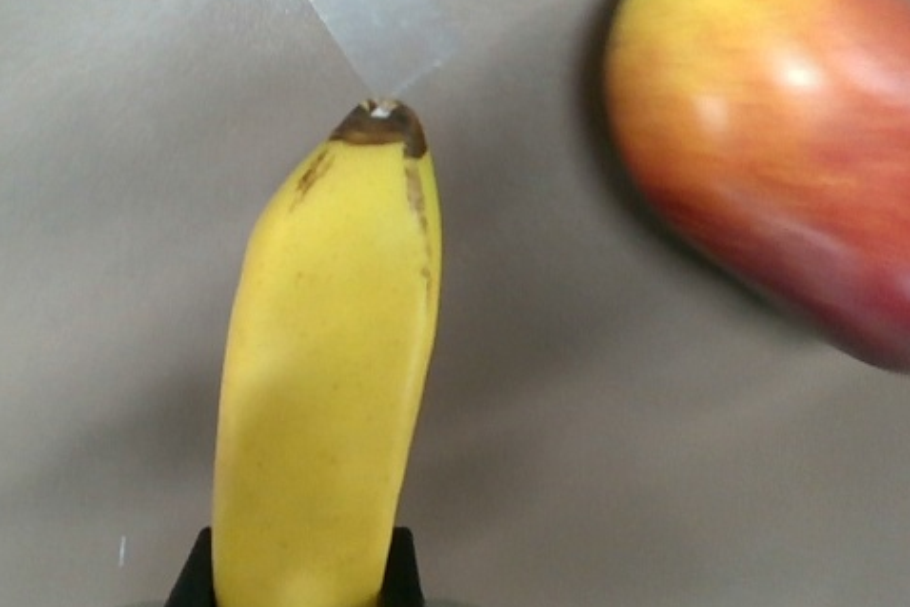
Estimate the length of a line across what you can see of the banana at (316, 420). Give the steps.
Physical size ~ 3.3 cm
Edge pixels: (220, 405), (412, 436)
Size in pixels = sqrt((412 - 220)**2 + (436 - 405)**2) = 194 px
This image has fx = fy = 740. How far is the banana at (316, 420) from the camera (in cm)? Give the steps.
Distance = focal length * physical size / size in pixels = 740 * 3.3 / 194 = 12.6 cm
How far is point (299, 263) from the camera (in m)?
0.117
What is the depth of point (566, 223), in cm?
18.9
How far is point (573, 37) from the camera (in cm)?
17.5
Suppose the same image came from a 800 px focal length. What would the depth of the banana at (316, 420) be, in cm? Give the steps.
Distance = focal length * physical size / size in pixels = 800 * 3.3 / 194 = 13.6 cm
